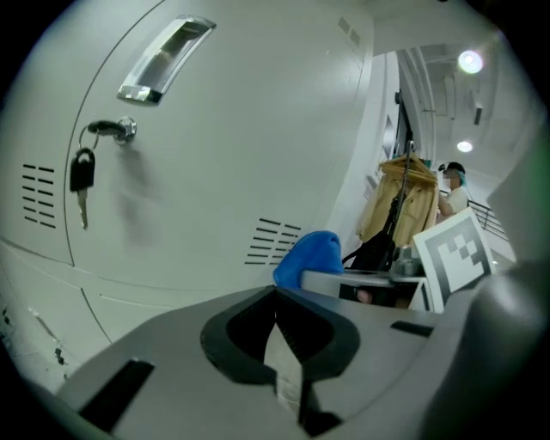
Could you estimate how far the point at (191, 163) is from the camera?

91mm

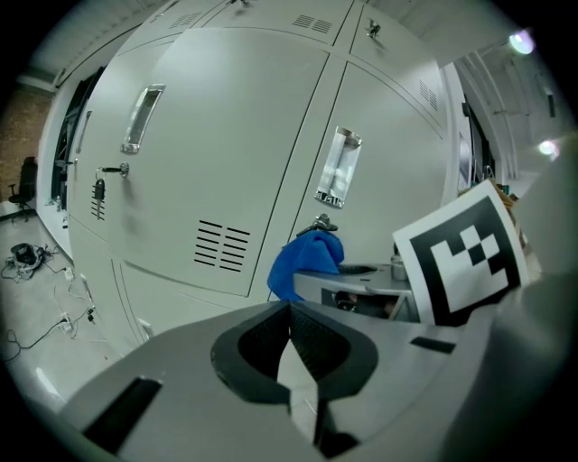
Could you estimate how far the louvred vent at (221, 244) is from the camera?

166mm

